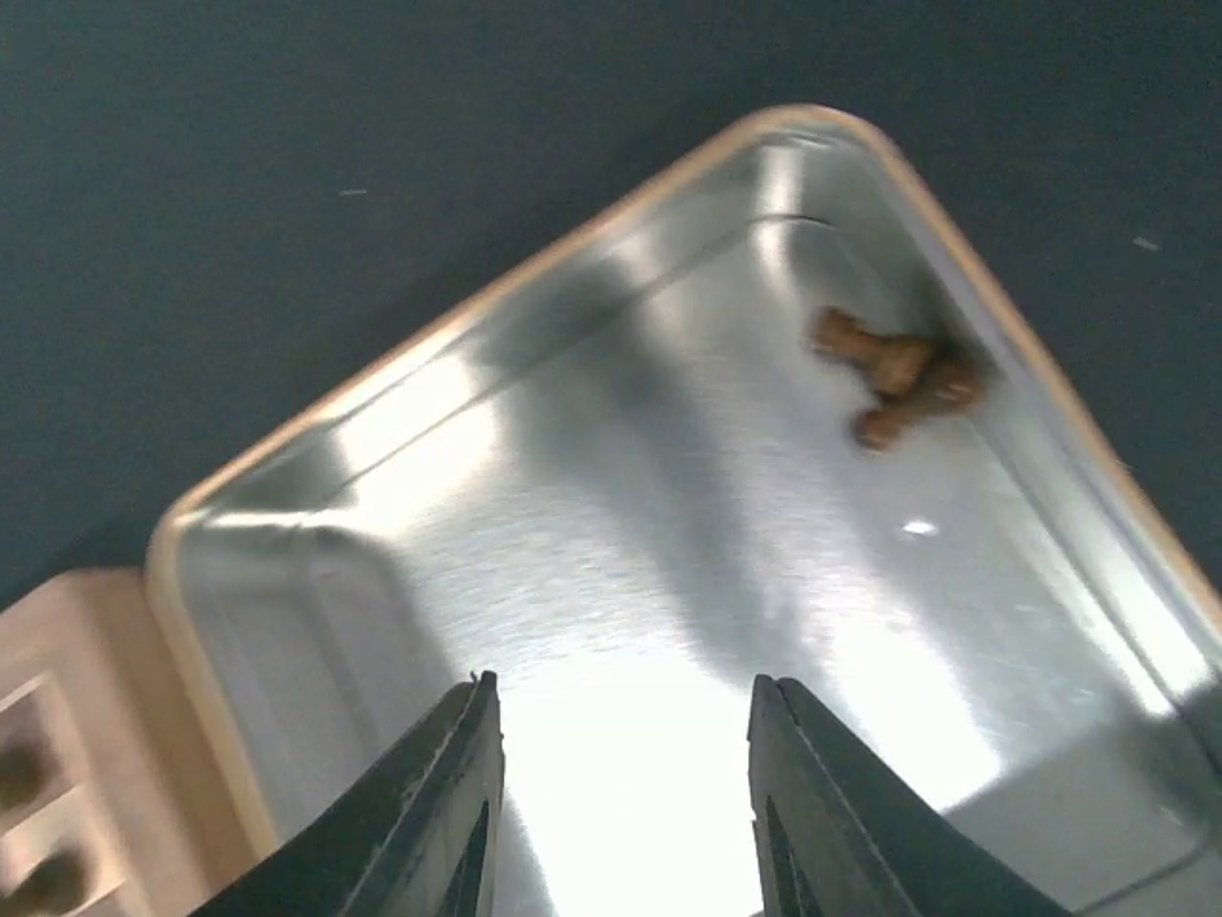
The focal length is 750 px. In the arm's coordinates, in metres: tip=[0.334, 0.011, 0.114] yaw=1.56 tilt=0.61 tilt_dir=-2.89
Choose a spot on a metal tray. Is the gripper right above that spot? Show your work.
Metal tray: pixel (596, 491)
Going straight down, the gripper lands at: (693, 640)
Error right in the picture ≈ -0.025 m
Error up in the picture ≈ 0.039 m
Picture right, in the arm's axes = (cos(yaw), sin(yaw)) = (cos(1.56), sin(1.56)) = (0.011, 1.000)
Picture up, in the arm's axes = (-sin(yaw), cos(yaw)) = (-1.000, 0.011)
Move = error right * picture right + error up * picture up = -0.025 * (0.011, 1.000) + 0.039 * (-1.000, 0.011) = (-0.039, -0.025) m
Goal = tip + move = (0.334, 0.011) + (-0.039, -0.025) = (0.295, -0.014) m
Length of the move = sqrt((-0.039)^2 + (-0.025)^2) = 0.046 m
Lined up (within 0.02 m)? 0.046 >= 0.02, so no
